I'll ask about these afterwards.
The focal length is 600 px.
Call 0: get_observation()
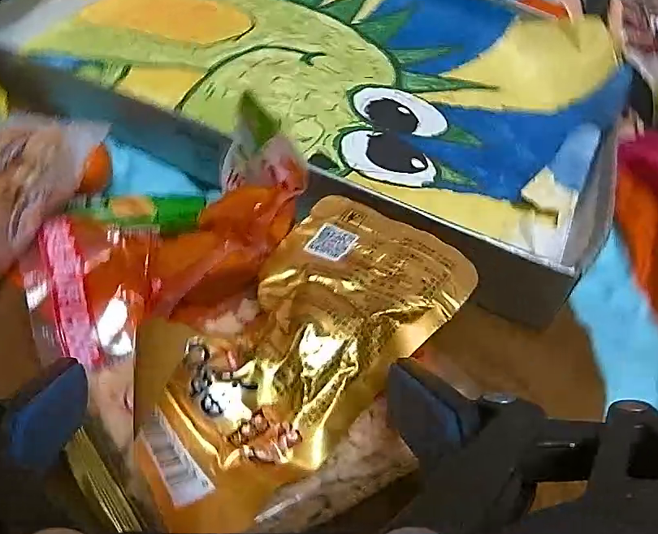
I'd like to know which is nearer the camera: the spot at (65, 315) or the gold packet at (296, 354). gold packet at (296, 354)
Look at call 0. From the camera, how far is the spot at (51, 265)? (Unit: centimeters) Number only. 18.7
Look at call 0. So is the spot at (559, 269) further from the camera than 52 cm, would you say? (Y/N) N
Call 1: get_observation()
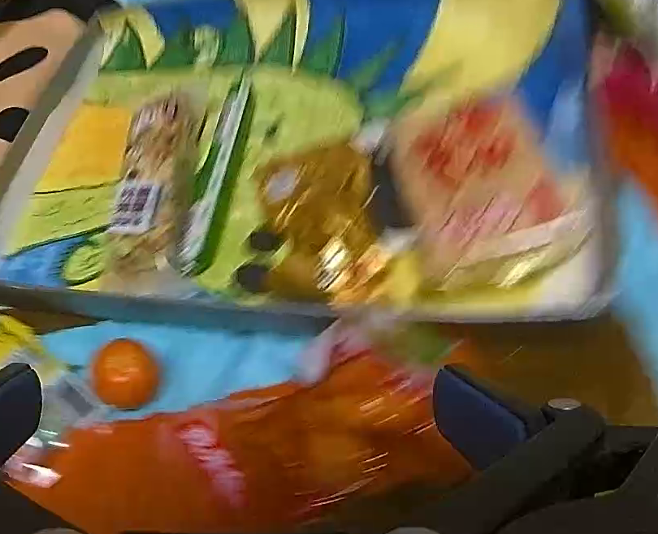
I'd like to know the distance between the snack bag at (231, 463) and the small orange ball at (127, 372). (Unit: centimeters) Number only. 6.8
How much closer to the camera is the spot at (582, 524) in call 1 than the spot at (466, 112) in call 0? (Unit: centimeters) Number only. 27.4
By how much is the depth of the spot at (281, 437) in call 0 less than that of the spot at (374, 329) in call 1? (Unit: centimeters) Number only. 8.5
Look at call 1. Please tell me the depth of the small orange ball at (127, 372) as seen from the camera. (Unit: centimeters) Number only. 26.4
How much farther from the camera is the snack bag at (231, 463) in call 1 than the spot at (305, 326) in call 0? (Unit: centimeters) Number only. 7.5
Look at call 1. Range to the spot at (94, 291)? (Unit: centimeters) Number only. 27.5
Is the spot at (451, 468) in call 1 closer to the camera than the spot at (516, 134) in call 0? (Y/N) Y
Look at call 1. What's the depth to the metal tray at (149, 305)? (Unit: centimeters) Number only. 27.8
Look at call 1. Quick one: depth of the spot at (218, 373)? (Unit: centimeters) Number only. 27.4
